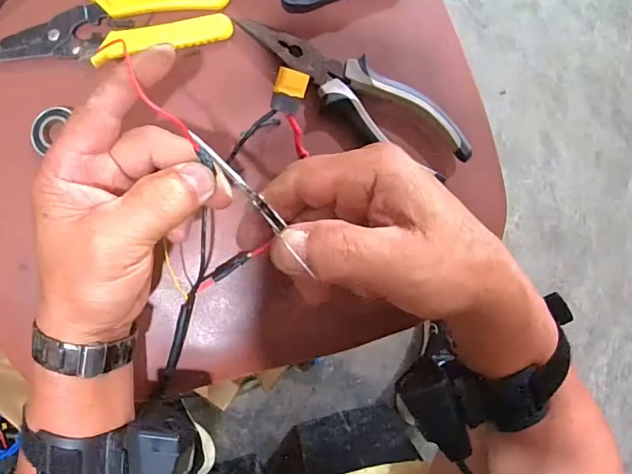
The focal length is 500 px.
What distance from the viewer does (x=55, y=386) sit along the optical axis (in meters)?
0.223

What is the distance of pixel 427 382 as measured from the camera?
11.11 inches

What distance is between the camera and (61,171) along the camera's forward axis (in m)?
0.205

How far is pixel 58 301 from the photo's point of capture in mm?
208

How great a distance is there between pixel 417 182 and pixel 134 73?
0.133 m

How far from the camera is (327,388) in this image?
0.797 metres

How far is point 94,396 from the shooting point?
0.774ft

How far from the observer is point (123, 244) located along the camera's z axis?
0.674 ft

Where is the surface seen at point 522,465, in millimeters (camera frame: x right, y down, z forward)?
(142, 133, 275)

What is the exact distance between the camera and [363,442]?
2.280 feet

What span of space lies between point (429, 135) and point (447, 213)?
0.335 ft

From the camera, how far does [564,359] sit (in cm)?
25.9

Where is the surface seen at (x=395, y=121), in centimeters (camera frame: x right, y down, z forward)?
(5.2, -7.2, 30.7)

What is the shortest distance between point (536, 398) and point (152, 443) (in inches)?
8.55

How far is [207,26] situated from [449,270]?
7.96 inches

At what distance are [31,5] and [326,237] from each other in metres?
0.265

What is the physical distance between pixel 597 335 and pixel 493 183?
0.747 meters

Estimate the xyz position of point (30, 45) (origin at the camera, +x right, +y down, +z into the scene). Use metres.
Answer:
(-0.177, -0.135, 0.275)
